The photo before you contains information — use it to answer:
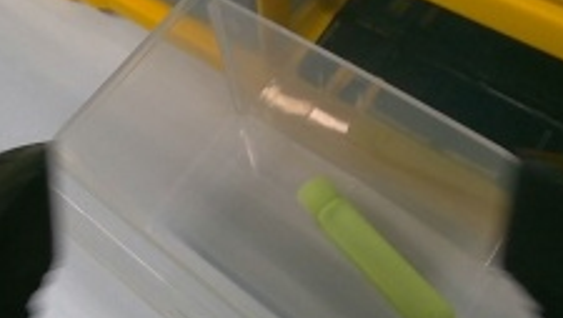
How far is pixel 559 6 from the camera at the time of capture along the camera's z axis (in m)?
0.13

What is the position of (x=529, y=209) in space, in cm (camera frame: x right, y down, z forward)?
(3.8, 0.8, 8.9)

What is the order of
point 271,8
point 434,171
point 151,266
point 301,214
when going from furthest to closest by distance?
point 301,214 → point 271,8 → point 434,171 → point 151,266

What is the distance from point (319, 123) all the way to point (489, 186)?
0.208 ft

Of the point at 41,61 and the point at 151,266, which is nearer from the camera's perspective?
the point at 151,266

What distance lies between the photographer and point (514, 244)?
0.09 m

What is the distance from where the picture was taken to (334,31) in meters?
0.25

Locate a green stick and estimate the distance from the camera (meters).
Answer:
(376, 259), 0.191 meters

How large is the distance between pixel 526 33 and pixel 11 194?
122mm

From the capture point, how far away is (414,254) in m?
0.22

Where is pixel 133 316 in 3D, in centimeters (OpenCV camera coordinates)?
(-6.0, 6.4, 21.9)

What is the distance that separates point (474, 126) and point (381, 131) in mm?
70

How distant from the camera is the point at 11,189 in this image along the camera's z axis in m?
0.07

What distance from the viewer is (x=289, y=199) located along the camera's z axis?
237mm

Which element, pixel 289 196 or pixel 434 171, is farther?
pixel 289 196

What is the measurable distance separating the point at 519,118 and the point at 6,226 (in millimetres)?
203

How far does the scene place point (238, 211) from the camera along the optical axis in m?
0.23

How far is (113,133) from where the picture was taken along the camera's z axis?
16.2cm
